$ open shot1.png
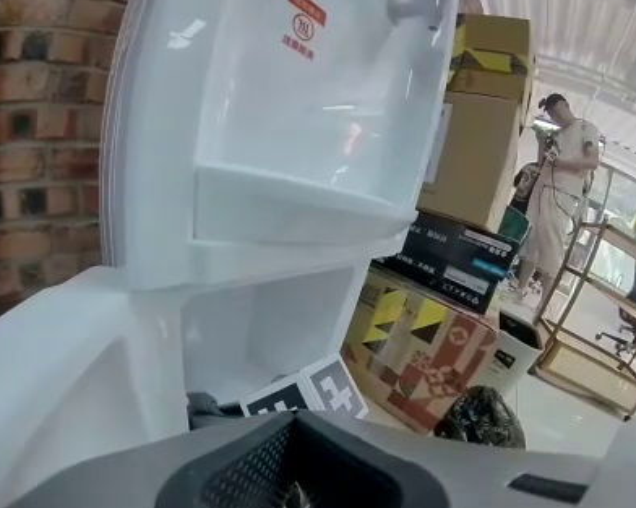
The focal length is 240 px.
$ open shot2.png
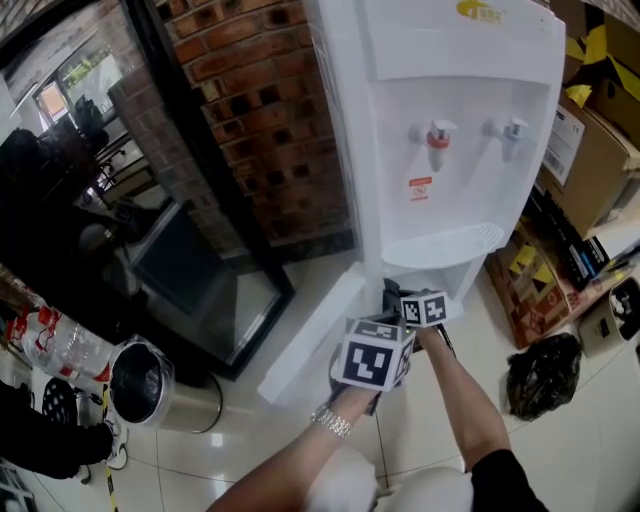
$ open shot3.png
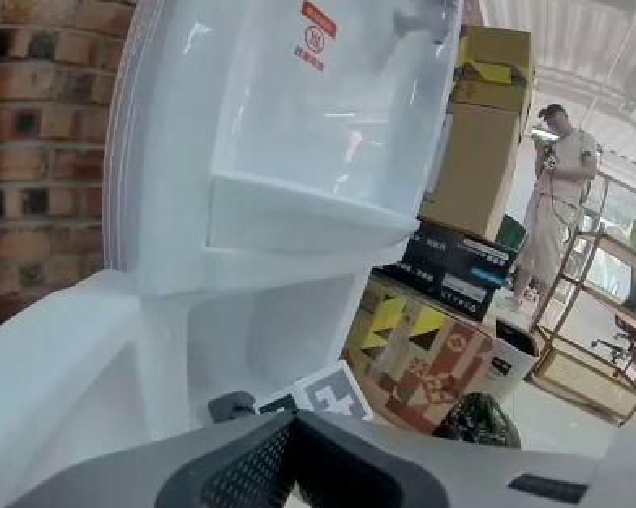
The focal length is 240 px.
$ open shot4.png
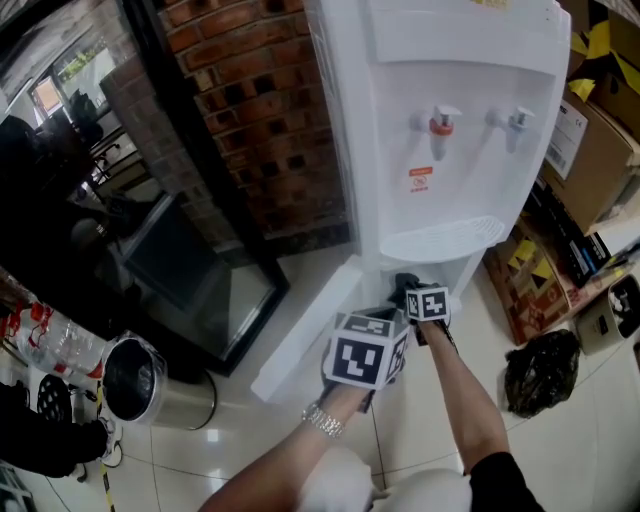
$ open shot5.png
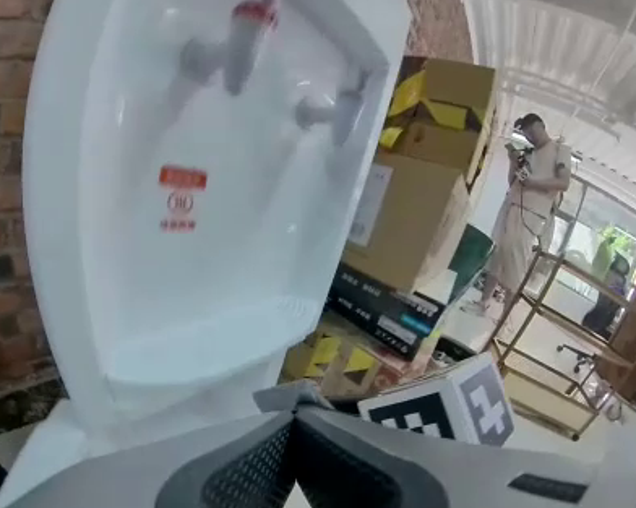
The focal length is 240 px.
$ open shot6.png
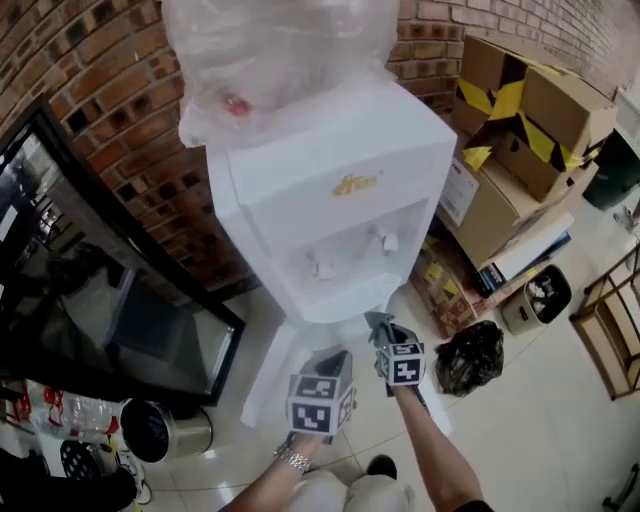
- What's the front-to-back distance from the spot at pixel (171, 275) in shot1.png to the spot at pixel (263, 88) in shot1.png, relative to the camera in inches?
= 1.6
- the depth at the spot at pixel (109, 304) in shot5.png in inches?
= 5.1
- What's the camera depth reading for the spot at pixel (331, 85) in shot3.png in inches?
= 7.1
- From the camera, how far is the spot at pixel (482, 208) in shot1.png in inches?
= 14.3
